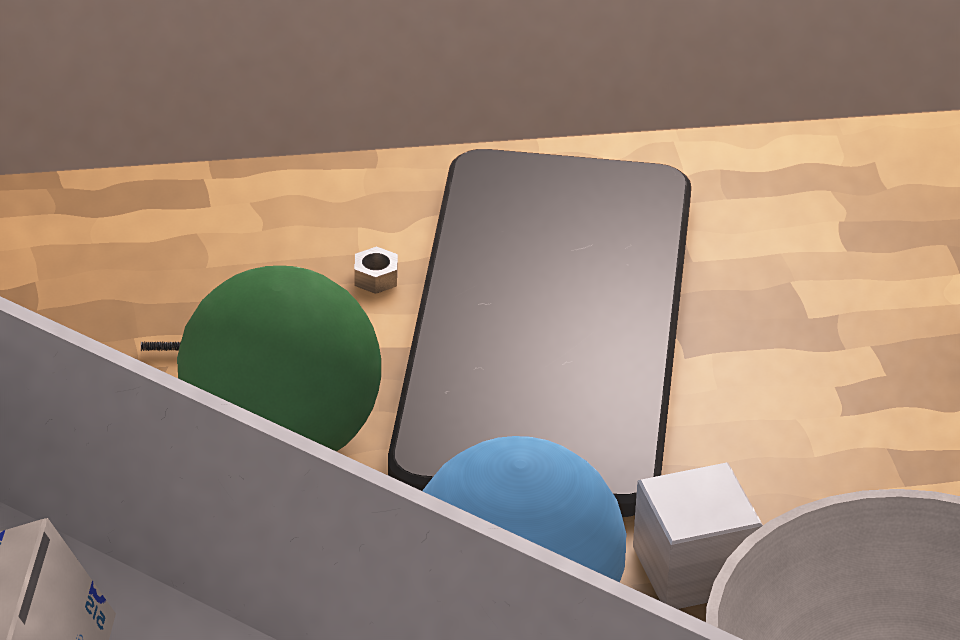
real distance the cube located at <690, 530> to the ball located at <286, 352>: 0.12 m
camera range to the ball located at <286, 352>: 0.80 m
